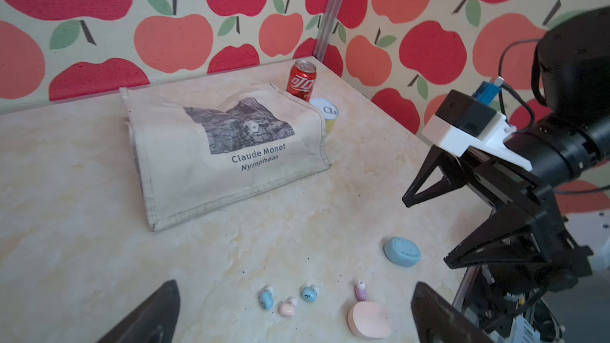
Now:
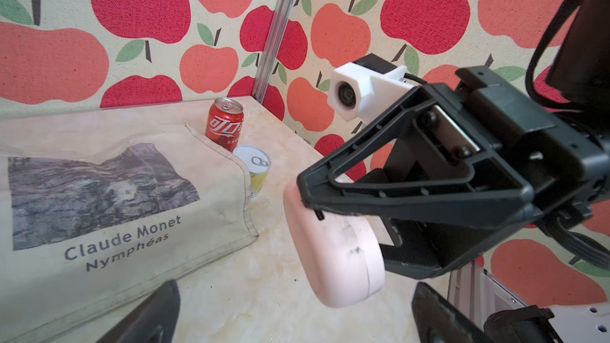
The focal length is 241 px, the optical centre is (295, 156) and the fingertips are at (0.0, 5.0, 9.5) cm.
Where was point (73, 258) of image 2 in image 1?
[236, 161]
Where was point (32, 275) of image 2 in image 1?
[220, 168]
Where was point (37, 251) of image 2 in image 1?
[220, 156]
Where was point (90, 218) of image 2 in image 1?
[238, 141]
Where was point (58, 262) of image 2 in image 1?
[230, 162]
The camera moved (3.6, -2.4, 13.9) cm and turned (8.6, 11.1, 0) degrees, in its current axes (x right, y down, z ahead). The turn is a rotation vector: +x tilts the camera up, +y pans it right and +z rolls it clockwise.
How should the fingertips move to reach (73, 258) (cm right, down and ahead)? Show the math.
Same point in image 1: (236, 161)
Lens distortion: small
Without the rotation = (236, 161) rotated by (-8.6, -11.1, 0) degrees = (182, 199)
Shift in x = 182 - 73 = 109 px
Pixels from centre = 182 - 295 = -113 px
Depth = (focal length × move right - pixels from centre × move ahead) / shift = (241 × 3.6 - (-113) × 13.9) / 109 = (867.6 - (-1570.7)) / 109 = 2438.3 / 109 = 22.4 cm
Right of the camera ≈ -20.6 cm
Down from the camera ≈ 8.9 cm
Offset = (right, down, depth) - fingertips = (-20.6, 8.9, 22.4) - (0.0, 5.0, 9.5) = (-20.6, 3.9, 12.9) cm
Between the fingers? no
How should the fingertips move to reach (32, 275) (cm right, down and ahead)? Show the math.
Same point in image 1: (220, 168)
Lens distortion: small
Without the rotation = (220, 168) rotated by (-8.6, -11.1, 0) degrees = (163, 208)
Shift in x = 163 - 32 = 131 px
Pixels from centre = 163 - 295 = -132 px
Depth = (focal length × move right - pixels from centre × move ahead) / shift = (241 × 3.6 - (-132) × 13.9) / 131 = (867.6 - (-1834.8)) / 131 = 2702.4 / 131 = 20.6 cm
Right of the camera ≈ -22.5 cm
Down from the camera ≈ 9.6 cm
Offset = (right, down, depth) - fingertips = (-22.5, 9.6, 20.6) - (0.0, 5.0, 9.5) = (-22.5, 4.6, 11.1) cm
Between the fingers? no
